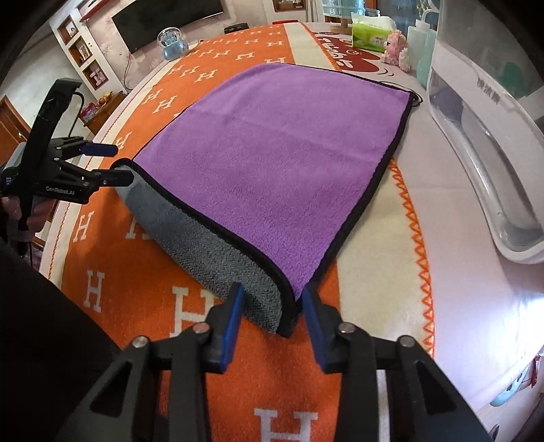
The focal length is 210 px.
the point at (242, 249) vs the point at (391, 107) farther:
The point at (391, 107)
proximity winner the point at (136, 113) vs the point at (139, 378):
The point at (139, 378)
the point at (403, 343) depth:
6 cm
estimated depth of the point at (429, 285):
12 cm
